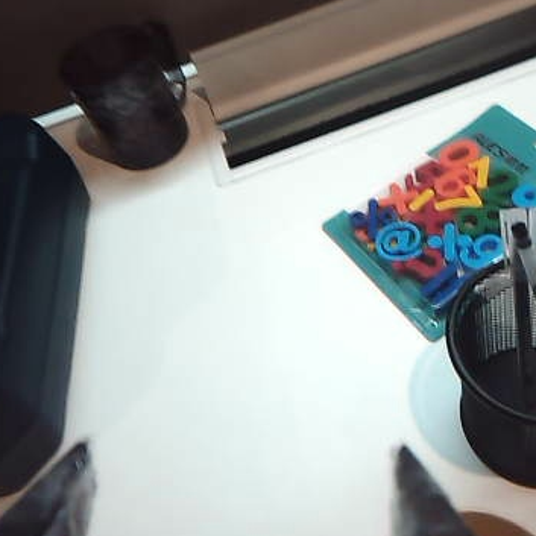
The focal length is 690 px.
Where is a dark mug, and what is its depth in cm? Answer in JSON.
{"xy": [125, 96], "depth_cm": 55.3}
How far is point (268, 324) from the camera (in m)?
0.478
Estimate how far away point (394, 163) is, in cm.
54.8
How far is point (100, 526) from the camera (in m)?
0.413
